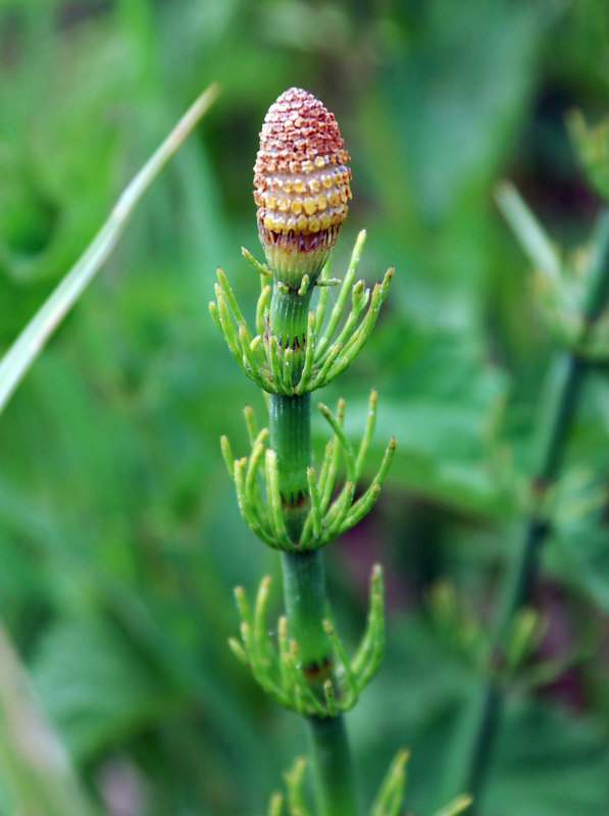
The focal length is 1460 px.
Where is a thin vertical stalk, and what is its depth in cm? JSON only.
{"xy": [306, 564], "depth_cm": 14.8}
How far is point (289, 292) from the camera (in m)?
0.14
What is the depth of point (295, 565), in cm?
14.8
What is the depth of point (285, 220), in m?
0.13
